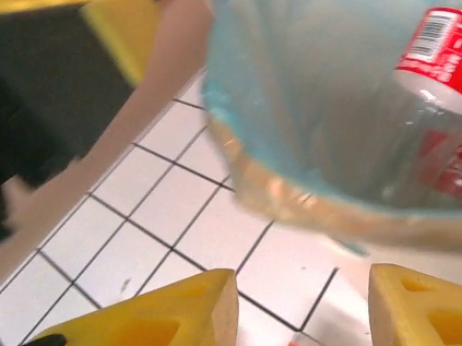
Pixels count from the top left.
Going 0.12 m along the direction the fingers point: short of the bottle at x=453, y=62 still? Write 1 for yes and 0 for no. 1
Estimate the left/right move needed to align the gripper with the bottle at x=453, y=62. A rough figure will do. Estimate: 9 cm to the right.
